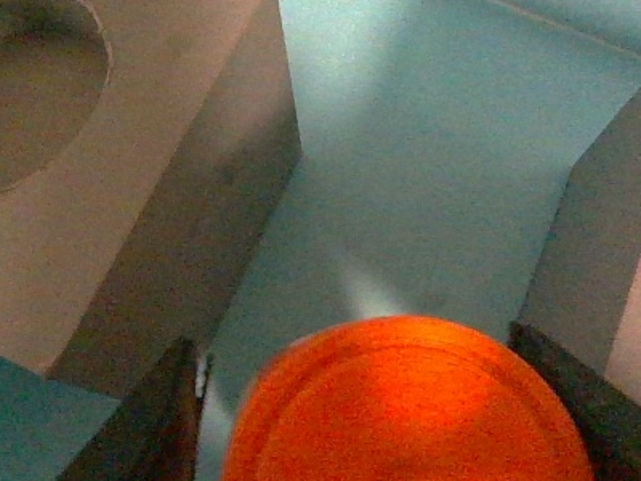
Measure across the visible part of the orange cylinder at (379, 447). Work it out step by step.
True size ≈ 4.3 cm
Edge pixels: (229, 447), (585, 447)
Size in pixels = 585 − 229 = 356 px
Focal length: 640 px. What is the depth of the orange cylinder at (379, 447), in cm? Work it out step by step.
Depth = focal length × true size ÷ size in pixels = 640 × 4.3 ÷ 356 = 7.7 cm
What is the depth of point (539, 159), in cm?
19.5
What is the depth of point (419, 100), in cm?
20.8
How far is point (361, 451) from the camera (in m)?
0.078
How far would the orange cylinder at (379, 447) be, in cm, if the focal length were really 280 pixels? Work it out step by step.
Depth = focal length × true size ÷ size in pixels = 280 × 4.3 ÷ 356 = 3.4 cm
